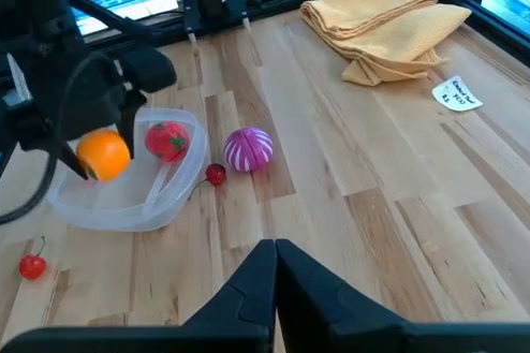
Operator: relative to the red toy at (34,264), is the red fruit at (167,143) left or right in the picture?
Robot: right
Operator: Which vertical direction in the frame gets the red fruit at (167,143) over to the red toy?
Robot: down
